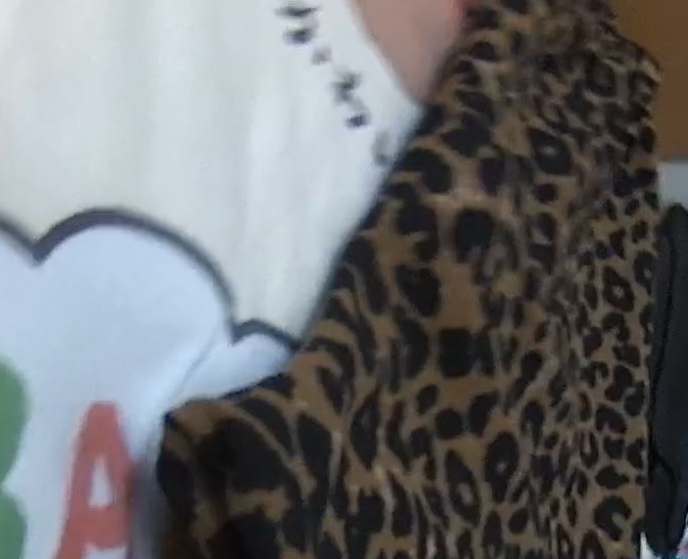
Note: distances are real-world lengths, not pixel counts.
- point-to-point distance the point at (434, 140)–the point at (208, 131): 96 millimetres
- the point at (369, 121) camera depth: 251 millimetres
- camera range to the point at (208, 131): 183 millimetres
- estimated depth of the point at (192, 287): 173 millimetres
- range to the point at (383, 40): 268 millimetres
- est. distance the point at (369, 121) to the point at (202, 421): 146 millimetres
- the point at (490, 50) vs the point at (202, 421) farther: the point at (490, 50)
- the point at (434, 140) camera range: 254 millimetres
